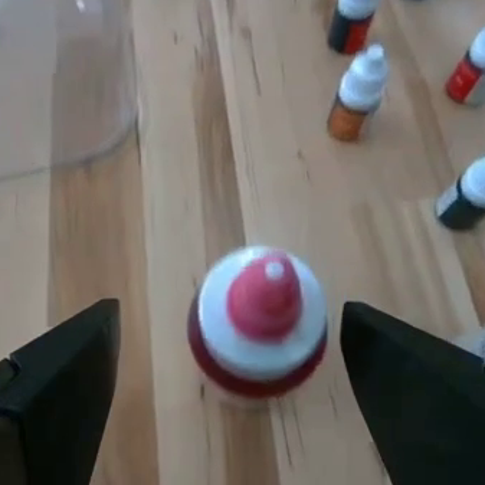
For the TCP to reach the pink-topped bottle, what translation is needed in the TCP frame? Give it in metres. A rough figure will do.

right: 0.00 metres, up: 0.01 metres and back: 0.02 metres

